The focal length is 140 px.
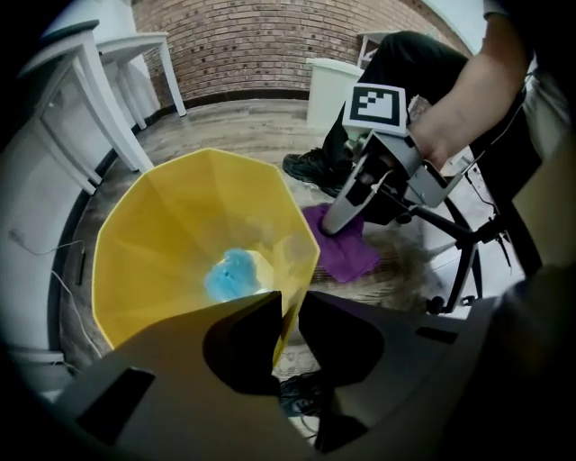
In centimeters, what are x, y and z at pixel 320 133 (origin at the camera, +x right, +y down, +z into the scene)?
(19.3, -56.1, 70.6)

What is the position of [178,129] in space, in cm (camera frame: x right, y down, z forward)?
(-80.2, -72.0, 69.7)

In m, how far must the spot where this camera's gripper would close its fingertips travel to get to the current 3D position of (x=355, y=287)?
0.332

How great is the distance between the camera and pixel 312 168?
17.92 inches

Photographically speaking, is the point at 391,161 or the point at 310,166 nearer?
the point at 391,161

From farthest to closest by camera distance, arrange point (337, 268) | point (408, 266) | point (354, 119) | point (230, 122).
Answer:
point (230, 122), point (408, 266), point (337, 268), point (354, 119)

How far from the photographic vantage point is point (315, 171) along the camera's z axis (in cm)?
45.7

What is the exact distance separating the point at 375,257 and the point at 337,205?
0.077 metres

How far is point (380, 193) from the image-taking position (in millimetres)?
152

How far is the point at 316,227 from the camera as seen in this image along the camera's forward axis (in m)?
0.179

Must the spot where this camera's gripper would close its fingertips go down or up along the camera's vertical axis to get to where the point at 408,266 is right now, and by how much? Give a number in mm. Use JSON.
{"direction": "down", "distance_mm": 90}

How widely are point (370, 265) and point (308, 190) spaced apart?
39.5 cm

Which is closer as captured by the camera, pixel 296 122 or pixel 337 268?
pixel 337 268

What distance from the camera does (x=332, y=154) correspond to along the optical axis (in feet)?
1.233

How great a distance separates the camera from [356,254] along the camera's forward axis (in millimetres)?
153

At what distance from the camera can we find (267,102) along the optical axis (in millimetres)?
930

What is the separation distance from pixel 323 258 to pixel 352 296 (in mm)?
276

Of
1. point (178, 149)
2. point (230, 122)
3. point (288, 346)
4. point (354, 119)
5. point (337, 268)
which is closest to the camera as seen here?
point (354, 119)

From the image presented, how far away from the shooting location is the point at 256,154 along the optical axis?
1.865 feet

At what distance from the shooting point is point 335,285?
354mm

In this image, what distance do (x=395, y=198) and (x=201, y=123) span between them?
46.23 inches

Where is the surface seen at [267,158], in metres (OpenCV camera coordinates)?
(-0.092, -0.309, 0.561)

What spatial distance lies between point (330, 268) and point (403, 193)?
0.126 meters

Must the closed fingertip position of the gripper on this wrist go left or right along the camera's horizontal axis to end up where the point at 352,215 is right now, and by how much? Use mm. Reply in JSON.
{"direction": "right", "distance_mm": 64}

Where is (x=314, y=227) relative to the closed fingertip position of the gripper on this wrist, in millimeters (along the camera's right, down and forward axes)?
(27, -54, 70)

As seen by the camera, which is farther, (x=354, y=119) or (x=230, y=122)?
(x=230, y=122)

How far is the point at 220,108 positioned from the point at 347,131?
1.310 m
